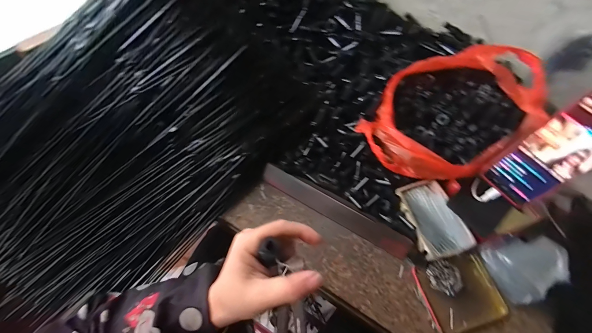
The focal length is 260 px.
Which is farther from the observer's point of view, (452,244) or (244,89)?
(244,89)

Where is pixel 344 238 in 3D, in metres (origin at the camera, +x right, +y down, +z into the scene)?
(0.085, 0.126, 0.449)

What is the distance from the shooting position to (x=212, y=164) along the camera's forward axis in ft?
1.494

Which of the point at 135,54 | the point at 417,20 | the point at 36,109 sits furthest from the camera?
the point at 417,20

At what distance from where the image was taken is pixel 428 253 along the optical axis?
414mm

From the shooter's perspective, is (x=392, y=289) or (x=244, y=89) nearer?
(x=392, y=289)

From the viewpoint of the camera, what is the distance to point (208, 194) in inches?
17.40

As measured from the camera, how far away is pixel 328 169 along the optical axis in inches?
19.72

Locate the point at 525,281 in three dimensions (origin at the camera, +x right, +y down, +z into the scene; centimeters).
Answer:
(34.4, 17.3, 38.5)

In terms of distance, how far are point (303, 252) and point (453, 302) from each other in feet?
0.813

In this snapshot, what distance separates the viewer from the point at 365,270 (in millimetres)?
422

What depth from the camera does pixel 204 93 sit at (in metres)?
0.476

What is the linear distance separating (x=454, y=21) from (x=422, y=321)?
65.2 cm

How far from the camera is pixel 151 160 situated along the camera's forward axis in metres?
0.440

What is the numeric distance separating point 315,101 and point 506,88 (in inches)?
12.62

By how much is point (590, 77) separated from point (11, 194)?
3.241 ft

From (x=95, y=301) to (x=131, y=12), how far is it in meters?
0.465

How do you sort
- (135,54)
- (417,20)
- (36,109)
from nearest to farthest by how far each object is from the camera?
1. (36,109)
2. (135,54)
3. (417,20)

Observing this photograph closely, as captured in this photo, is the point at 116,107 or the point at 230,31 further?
the point at 230,31

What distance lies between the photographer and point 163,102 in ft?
1.497

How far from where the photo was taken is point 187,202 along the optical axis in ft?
1.412

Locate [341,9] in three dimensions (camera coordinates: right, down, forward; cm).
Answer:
(11.8, -40.8, 66.8)

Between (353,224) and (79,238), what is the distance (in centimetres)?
44.4
